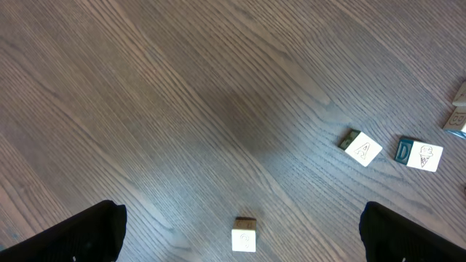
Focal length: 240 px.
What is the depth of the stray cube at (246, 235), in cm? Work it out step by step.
True size: about 3.0 cm
Endpoints: (231, 235), (255, 235)
Size in pixels = 255 - 231 = 24 px
Depth = focal length * true size / size in pixels = 240 * 3.0 / 24 = 30.0 cm
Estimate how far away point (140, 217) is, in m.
0.354
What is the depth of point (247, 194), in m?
0.324
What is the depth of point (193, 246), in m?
0.345
